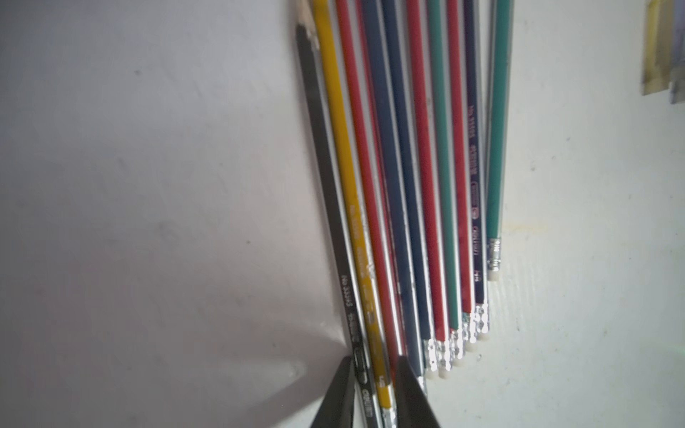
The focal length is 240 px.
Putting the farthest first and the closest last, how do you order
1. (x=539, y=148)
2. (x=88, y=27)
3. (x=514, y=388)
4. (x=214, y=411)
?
(x=514, y=388) → (x=539, y=148) → (x=214, y=411) → (x=88, y=27)

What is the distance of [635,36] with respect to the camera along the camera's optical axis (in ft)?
0.46

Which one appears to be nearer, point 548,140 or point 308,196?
point 308,196

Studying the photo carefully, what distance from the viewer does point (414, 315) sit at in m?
0.11

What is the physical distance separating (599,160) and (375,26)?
0.497ft

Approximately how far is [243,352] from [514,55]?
0.16 meters

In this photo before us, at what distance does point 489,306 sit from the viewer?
0.410 feet

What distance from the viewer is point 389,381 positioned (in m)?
0.10

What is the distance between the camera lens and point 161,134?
66mm

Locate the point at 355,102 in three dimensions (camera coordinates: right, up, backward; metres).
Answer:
(-0.003, 0.042, -0.084)

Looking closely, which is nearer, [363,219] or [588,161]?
[363,219]

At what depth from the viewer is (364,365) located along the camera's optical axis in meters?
0.10

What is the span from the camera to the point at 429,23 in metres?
0.09

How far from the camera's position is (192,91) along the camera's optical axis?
0.07m

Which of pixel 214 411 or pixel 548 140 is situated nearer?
pixel 214 411

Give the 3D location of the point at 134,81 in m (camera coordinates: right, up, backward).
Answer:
(-0.060, 0.037, -0.063)

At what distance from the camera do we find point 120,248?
67 mm

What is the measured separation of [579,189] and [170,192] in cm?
19.5

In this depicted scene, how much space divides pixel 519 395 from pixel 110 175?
0.21m

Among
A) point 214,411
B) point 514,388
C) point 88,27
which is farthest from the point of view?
point 514,388

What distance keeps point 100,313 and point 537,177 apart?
0.18 m

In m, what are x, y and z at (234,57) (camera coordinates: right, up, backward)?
(-0.038, 0.048, -0.070)

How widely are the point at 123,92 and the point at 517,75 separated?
0.479ft
